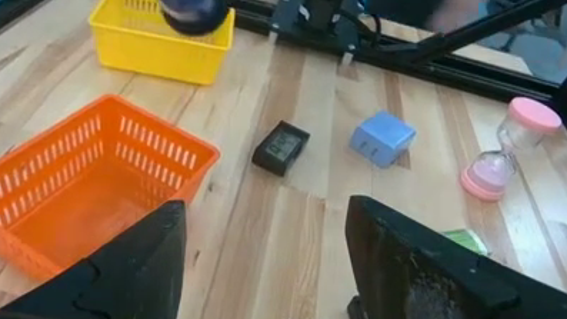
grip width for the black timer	0.034 metres
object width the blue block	0.048 metres
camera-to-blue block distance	0.472 metres
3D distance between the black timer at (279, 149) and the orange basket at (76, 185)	0.186 metres
